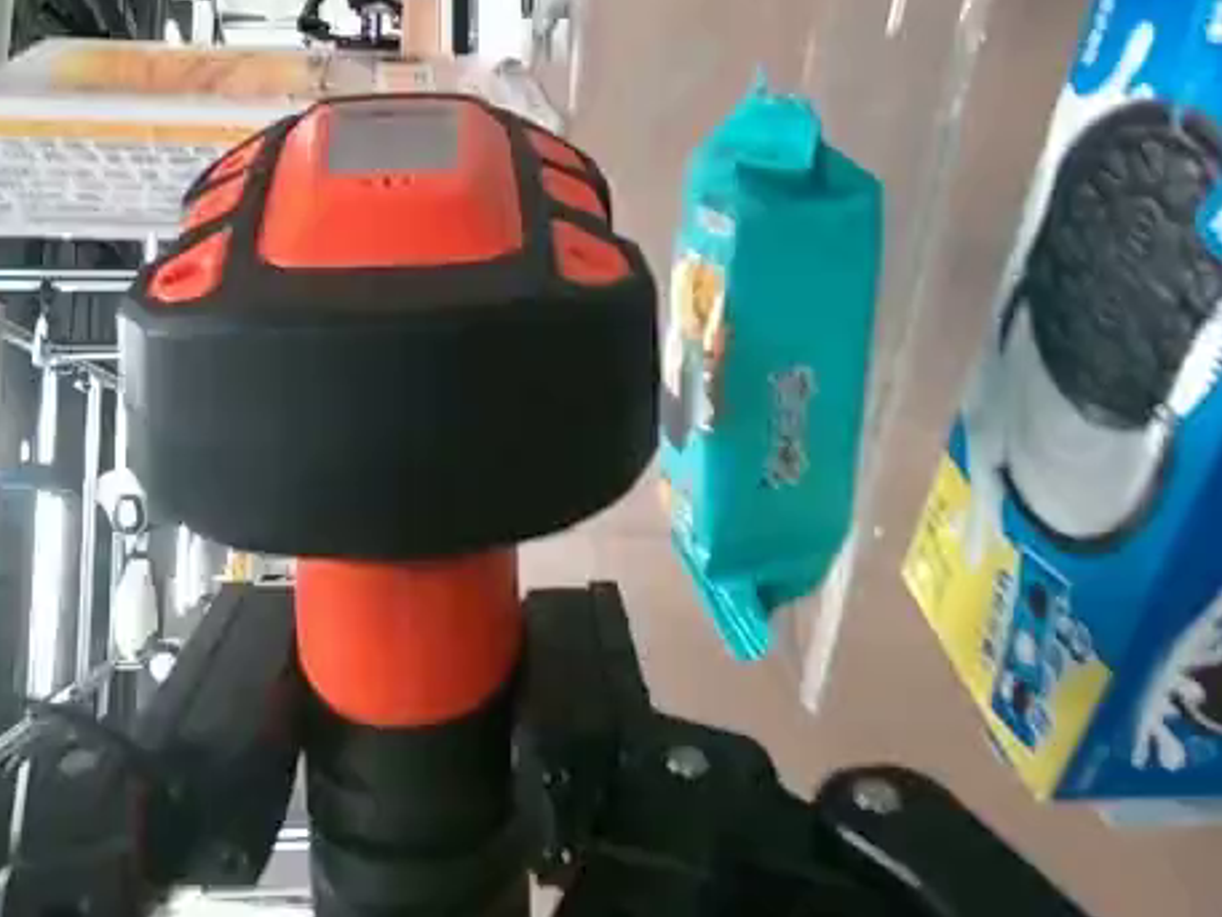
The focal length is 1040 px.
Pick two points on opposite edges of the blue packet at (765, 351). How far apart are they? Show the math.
Real size: about 12.4 cm
Endpoints: (733, 654), (793, 99)
Size in the image = sqrt((793 - 733)^2 + (654 - 99)^2) = 558 px
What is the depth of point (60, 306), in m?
2.452
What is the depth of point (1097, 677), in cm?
16.3
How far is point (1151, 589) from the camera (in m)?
0.154
